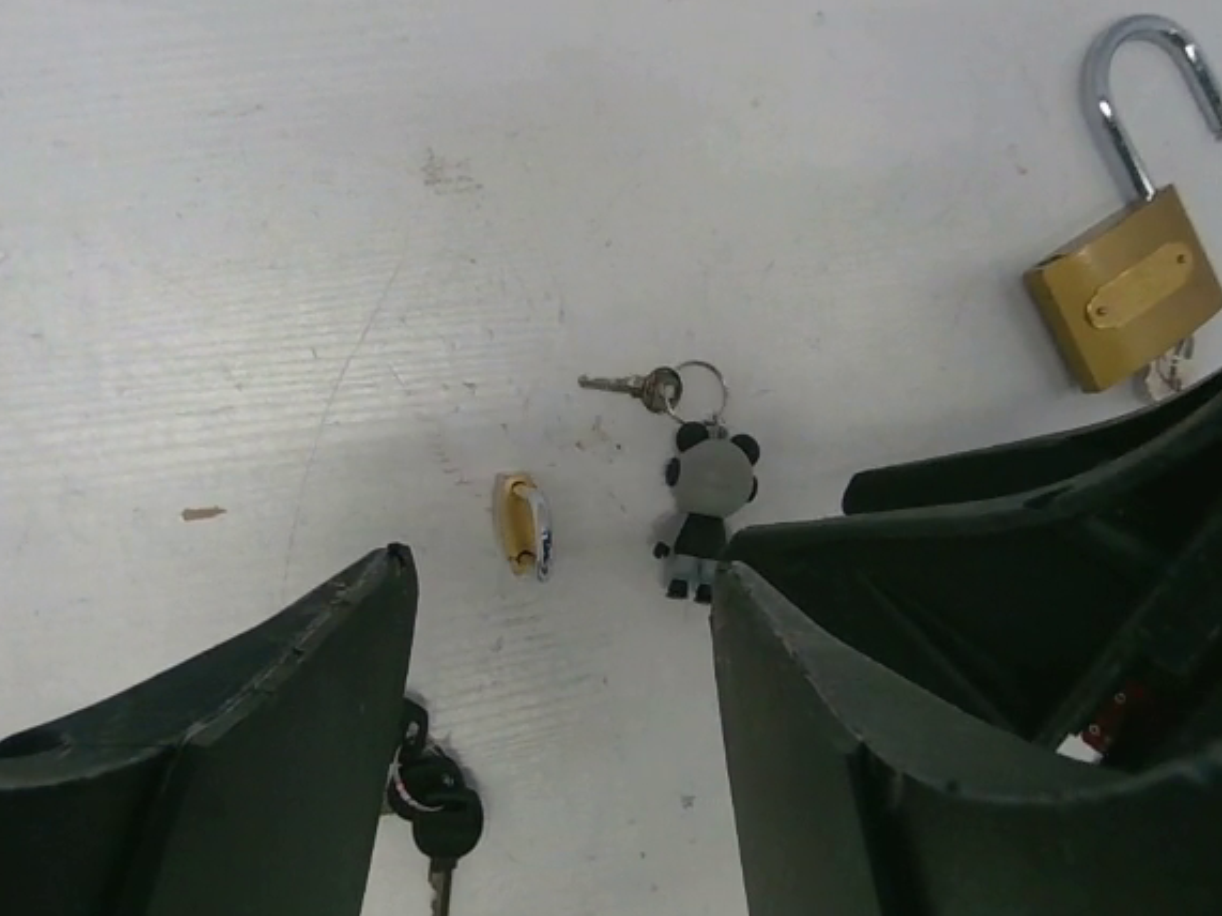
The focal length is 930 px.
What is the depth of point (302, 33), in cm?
28.5
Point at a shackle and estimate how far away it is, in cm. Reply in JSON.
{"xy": [1139, 28], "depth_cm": 34.0}
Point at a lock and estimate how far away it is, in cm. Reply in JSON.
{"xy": [1126, 292], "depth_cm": 32.9}
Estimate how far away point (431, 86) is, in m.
0.29
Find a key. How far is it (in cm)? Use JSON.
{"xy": [653, 388], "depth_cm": 30.9}
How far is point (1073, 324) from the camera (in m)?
0.33
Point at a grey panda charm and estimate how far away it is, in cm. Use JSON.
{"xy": [711, 480], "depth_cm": 30.2}
